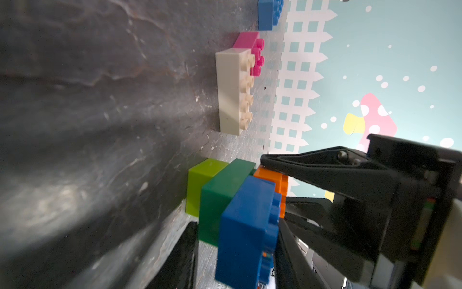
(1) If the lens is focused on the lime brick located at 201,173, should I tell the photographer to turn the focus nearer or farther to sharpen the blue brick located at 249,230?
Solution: nearer
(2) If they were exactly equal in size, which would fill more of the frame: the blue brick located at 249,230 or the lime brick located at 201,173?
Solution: the blue brick
